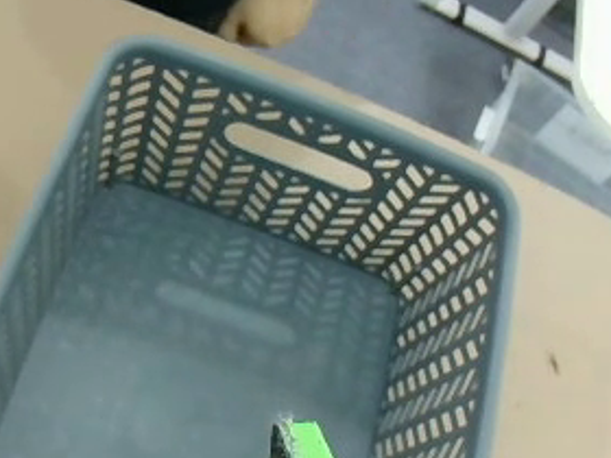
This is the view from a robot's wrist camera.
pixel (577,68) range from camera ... 27 inches
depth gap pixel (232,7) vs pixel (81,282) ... 12 inches
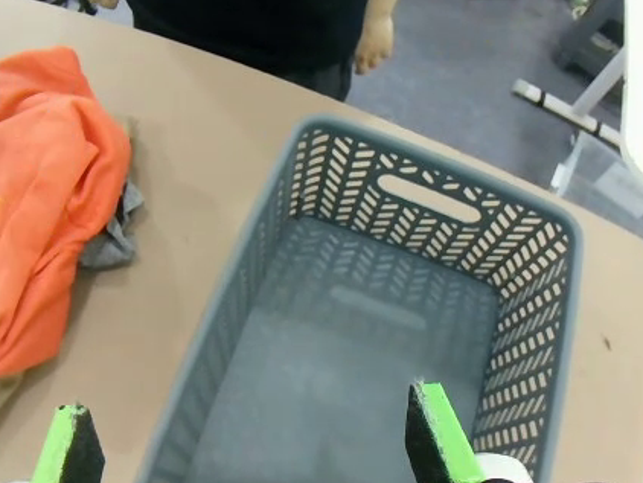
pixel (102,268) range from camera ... 17 inches
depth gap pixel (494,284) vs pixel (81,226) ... 4 inches
